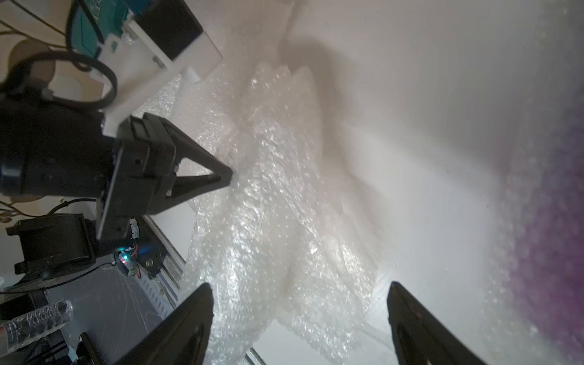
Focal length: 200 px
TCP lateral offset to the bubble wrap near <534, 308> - Right 189mm
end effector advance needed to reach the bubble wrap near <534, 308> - 41mm
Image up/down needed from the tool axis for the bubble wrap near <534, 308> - Down
